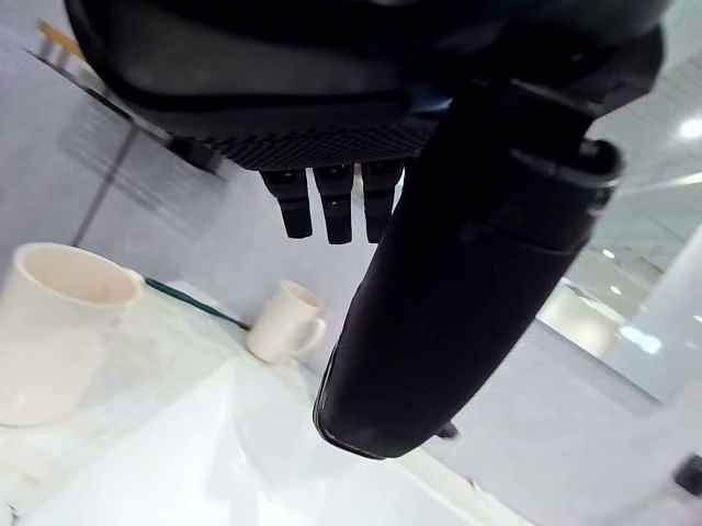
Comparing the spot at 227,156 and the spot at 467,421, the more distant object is the spot at 467,421.
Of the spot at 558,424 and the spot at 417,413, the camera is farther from the spot at 558,424.
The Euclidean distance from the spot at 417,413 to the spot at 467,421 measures 54.9 centimeters.
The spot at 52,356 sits 21.5 centimeters from the camera.
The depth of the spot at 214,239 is 55.0 centimeters.
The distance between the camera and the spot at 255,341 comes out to 48.7 centimeters.
